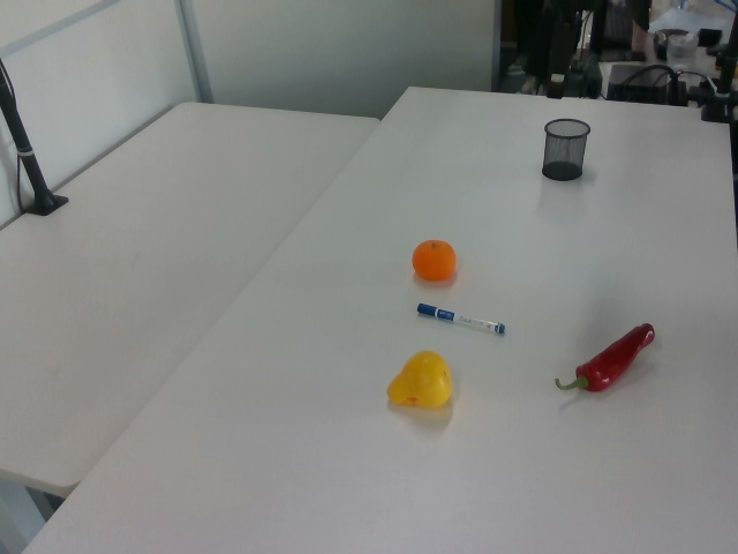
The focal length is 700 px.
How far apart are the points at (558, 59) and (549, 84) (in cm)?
9.3
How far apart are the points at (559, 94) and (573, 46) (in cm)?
6.4
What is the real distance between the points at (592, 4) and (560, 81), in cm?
10.3
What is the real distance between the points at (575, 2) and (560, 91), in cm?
11.5
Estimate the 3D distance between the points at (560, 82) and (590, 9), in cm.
9.8
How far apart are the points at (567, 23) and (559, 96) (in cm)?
9.6
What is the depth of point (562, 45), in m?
0.919
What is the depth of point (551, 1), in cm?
93.5
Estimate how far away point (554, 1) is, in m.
0.932
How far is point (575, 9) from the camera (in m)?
0.923
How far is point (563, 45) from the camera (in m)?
0.919
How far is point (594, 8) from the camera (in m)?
0.930
